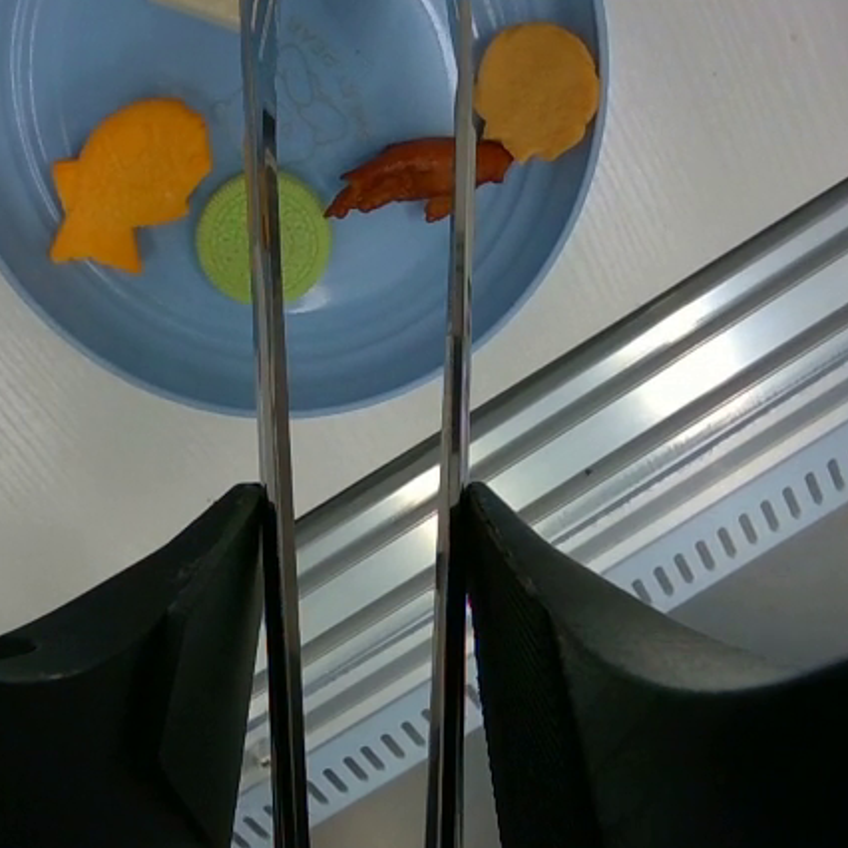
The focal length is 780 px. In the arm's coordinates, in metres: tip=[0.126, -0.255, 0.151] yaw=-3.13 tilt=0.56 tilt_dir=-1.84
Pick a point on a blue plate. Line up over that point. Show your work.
Blue plate: at (46, 32)
Going straight down, the gripper lands at: (298, 333)
Error right in the picture: about -0.072 m
Error up in the picture: about 0.097 m
Picture right, in the arm's axes = (cos(yaw), sin(yaw)) = (cos(-3.13), sin(-3.13)) = (-1.000, -0.012)
Picture up, in the arm's axes = (-sin(yaw), cos(yaw)) = (0.012, -1.000)
Move = error right * picture right + error up * picture up = -0.072 * (-1.000, -0.012) + 0.097 * (0.012, -1.000) = (0.073, -0.096) m
Target = tip + move = (0.126, -0.255) + (0.073, -0.096) = (0.199, -0.351) m
Distance to move = sqrt(0.073^2 + (-0.096)^2) = 0.121 m
Lined up to begin with (within 0.02 m)? 0.121 >= 0.02, so no
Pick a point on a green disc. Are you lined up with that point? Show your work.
Green disc: at (221, 225)
Going straight down, the gripper lands at: (298, 333)
Error right in the picture: about -0.025 m
Error up in the picture: about 0.039 m
Picture right, in the arm's axes = (cos(yaw), sin(yaw)) = (cos(-3.13), sin(-3.13)) = (-1.000, -0.012)
Picture up, in the arm's axes = (-sin(yaw), cos(yaw)) = (0.012, -1.000)
Move = error right * picture right + error up * picture up = -0.025 * (-1.000, -0.012) + 0.039 * (0.012, -1.000) = (0.025, -0.039) m
Target = tip + move = (0.126, -0.255) + (0.025, -0.039) = (0.151, -0.294) m
Distance to move = sqrt(0.025^2 + (-0.039)^2) = 0.046 m
Lined up (within 0.02 m)? 0.046 >= 0.02, so no
